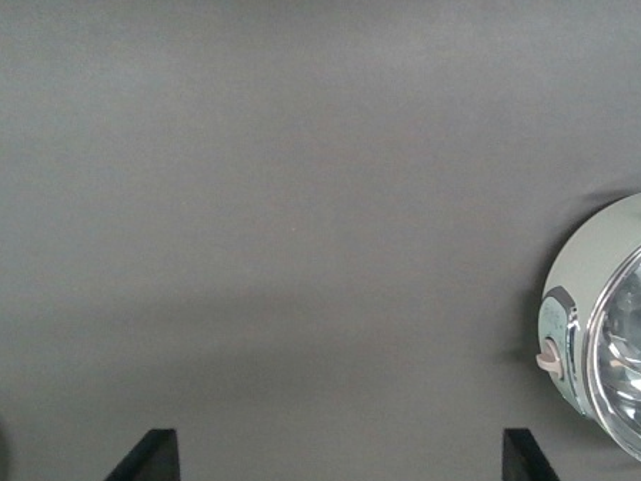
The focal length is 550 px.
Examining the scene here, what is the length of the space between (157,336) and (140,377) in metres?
0.054

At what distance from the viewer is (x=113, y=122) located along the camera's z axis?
22.37 inches

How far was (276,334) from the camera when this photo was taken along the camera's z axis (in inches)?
23.60

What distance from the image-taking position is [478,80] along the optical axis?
52.8cm

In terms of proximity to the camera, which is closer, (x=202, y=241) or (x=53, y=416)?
(x=202, y=241)

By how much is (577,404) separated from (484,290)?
0.143 meters

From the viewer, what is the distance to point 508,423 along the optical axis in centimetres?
59.8

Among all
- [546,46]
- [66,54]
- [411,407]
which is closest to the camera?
[546,46]

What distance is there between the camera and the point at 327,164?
0.557m

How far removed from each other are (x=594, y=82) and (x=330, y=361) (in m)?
0.392

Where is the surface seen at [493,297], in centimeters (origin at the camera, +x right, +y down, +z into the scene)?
(18.3, 6.1, 57.0)

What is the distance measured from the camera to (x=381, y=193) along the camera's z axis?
1.831 ft

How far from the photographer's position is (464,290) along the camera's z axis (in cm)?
57.2

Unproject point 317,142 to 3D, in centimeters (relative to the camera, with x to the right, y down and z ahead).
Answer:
(-0.2, -9.7, 55.3)

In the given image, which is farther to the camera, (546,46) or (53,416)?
(53,416)

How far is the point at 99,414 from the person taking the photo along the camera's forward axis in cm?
63.7

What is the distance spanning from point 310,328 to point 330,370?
5.2 cm

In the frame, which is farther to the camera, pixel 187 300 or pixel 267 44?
pixel 187 300

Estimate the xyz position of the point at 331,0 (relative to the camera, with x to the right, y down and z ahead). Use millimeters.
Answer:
(12, -226, 526)

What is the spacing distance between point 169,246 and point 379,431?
1.005ft

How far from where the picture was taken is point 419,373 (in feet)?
1.952

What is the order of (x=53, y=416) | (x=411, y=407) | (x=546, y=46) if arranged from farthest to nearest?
(x=53, y=416)
(x=411, y=407)
(x=546, y=46)

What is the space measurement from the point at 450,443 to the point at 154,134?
1.504 feet
